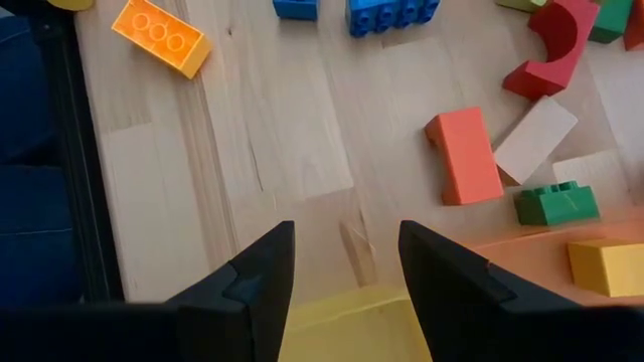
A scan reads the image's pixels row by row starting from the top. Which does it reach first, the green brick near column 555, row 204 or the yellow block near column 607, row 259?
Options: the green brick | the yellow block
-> the green brick
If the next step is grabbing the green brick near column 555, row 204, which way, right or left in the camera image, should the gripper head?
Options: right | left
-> right
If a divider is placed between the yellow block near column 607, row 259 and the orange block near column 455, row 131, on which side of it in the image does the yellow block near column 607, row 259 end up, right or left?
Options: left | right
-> right
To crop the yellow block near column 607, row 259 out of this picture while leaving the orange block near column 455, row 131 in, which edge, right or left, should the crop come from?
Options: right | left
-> right
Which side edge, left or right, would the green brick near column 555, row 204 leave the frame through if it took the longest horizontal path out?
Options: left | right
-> left
